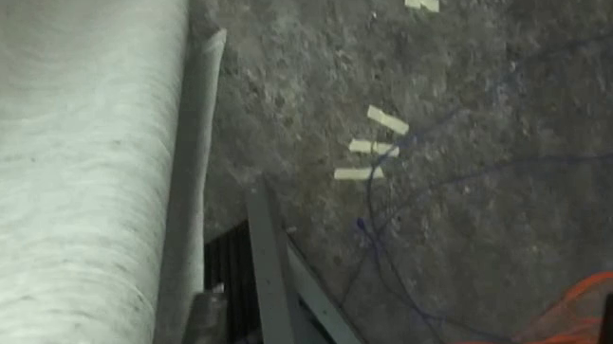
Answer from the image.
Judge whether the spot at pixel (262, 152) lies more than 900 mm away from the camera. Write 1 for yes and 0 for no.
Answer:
1
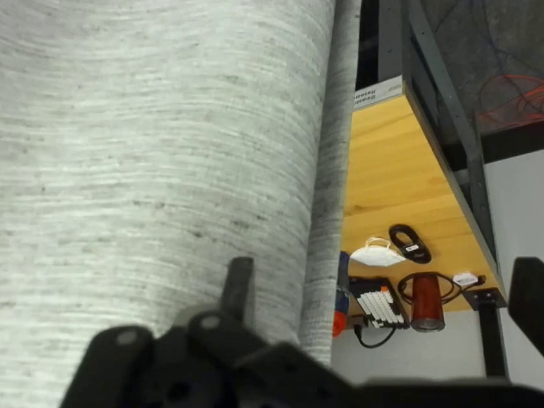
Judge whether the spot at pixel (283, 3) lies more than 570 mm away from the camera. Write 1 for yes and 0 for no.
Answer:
0
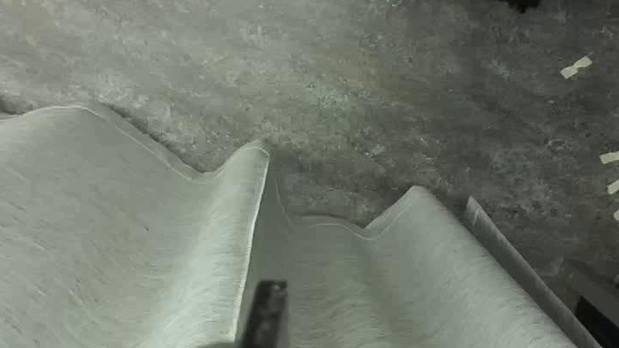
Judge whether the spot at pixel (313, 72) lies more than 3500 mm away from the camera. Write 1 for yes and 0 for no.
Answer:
0
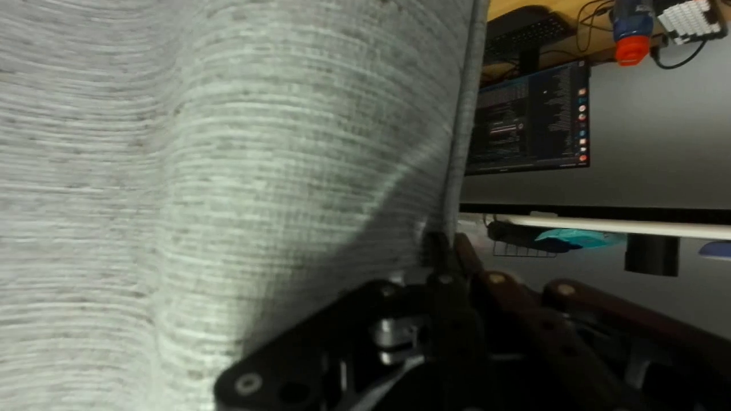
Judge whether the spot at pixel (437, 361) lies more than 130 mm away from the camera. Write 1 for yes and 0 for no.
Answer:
0
